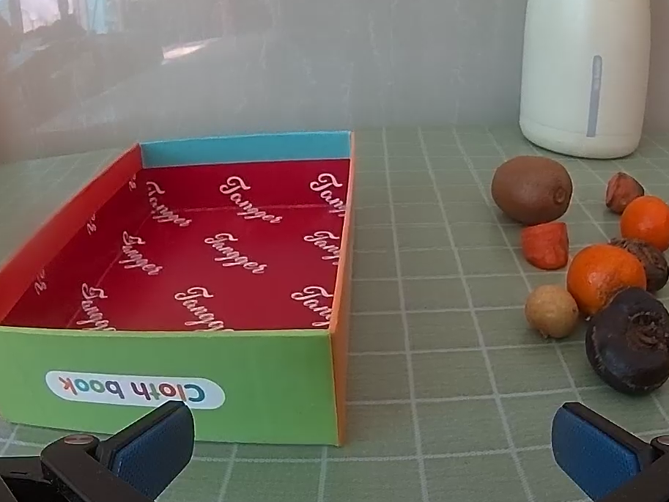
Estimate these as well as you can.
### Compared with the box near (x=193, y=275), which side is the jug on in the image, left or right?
right

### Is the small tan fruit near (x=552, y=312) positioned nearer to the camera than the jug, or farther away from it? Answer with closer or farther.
closer

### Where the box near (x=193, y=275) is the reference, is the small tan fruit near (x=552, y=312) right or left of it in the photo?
right

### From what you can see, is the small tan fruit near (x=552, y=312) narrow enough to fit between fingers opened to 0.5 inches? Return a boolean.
false

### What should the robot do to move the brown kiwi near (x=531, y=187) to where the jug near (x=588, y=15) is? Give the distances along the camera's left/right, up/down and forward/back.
right by 3.4 inches, then up by 6.8 inches, then forward by 3.0 inches

